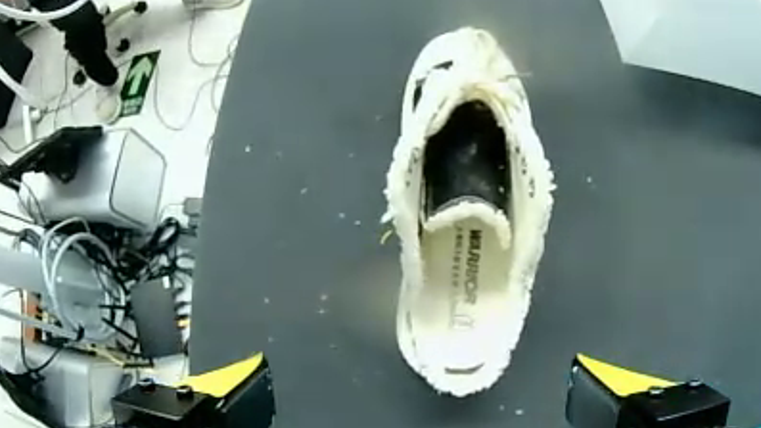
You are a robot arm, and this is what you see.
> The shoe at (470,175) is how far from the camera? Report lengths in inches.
around 9.2 in
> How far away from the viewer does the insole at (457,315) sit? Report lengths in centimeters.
around 25.5 cm
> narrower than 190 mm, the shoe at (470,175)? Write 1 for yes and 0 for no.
1
